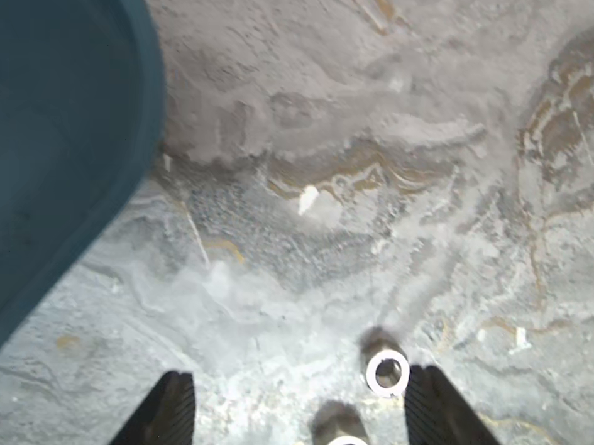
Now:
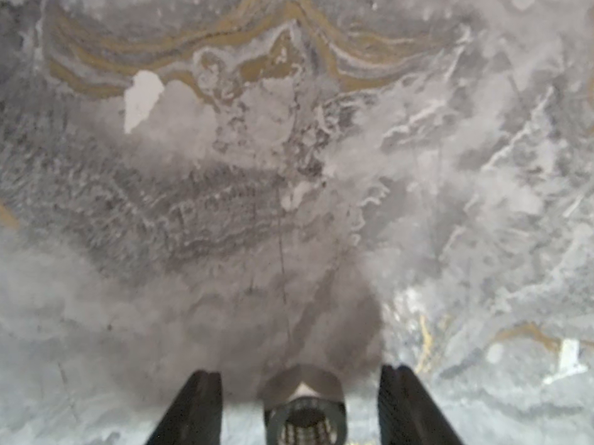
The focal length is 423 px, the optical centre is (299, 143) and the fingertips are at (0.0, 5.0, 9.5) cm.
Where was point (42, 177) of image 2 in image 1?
[258, 236]
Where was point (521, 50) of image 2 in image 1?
[482, 176]
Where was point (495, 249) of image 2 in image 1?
[477, 275]
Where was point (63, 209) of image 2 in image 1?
[267, 253]
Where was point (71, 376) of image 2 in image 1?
[261, 345]
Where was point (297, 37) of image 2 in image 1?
[379, 170]
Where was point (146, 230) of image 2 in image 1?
[305, 264]
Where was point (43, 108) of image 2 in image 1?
[262, 203]
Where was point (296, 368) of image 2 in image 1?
[378, 341]
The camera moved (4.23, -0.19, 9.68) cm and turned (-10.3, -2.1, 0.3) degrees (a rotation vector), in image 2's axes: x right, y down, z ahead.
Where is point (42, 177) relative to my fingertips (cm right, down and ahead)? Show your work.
In image 1: (258, 236)
Lens distortion: small
With the camera's turn undone = (258, 236) rotated by (10.3, 2.1, -0.3) degrees = (275, 159)
Disparity in x = 275 - 42 = 233 px
Pixels from centre = 275 - 299 = -24 px
Depth = (focal length * move right - pixels from centre * move ahead) / disparity = (423 * 4.23 - (-24) * 9.68) / 233 = (1789.29 - (-232.32)) / 233 = 2021.61 / 233 = 8.7 cm
Right of the camera = (x - centre x) * depth / focal length = (42 - 299) * 8.7 / 423 = -5.3 cm
Down from the camera = (y - centre y) * depth / focal length = (177 - 143) * 8.7 / 423 = 0.7 cm
Offset = (right, down, depth) - fingertips = (-5.3, 0.7, 8.7) - (0.0, 5.0, 9.5) = (-5.3, -4.3, -0.8) cm
Between the fingers? no
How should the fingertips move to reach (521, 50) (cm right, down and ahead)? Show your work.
In image 1: (482, 176)
Lens distortion: small, but non-square pixels can throw off triangulation
Depth ~ 9.0 cm
Right of the camera ~ 4.7 cm
Down from the camera ~ -1.8 cm
Offset = (right, down, depth) - fingertips = (4.7, -1.8, 9.0) - (0.0, 5.0, 9.5) = (4.7, -6.8, -0.5) cm
Between the fingers? no
